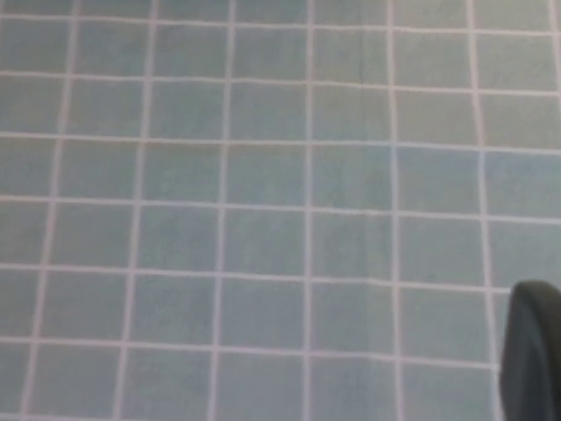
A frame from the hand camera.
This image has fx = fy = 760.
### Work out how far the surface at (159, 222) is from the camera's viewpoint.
0.430 m.

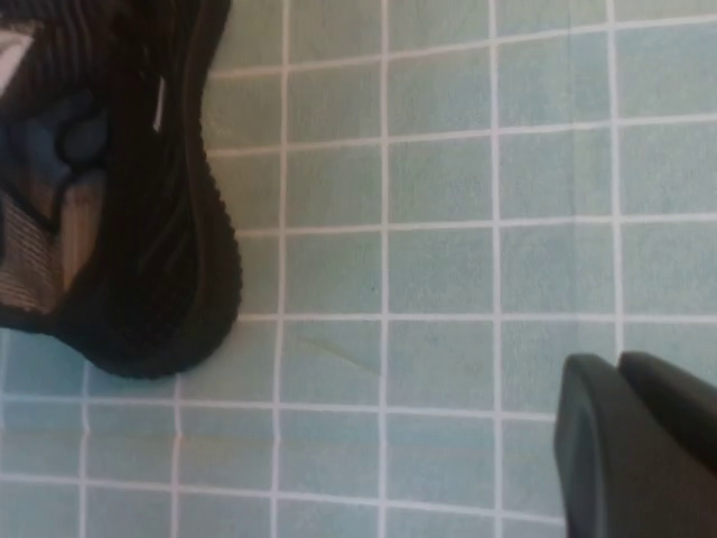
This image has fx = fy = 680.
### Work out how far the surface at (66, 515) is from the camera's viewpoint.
0.325 m.

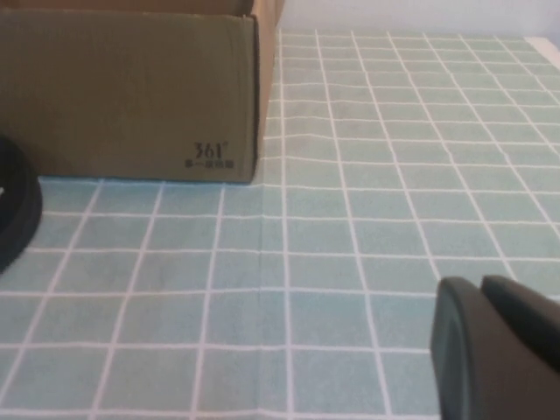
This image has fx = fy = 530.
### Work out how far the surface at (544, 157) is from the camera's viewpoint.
0.471 m.

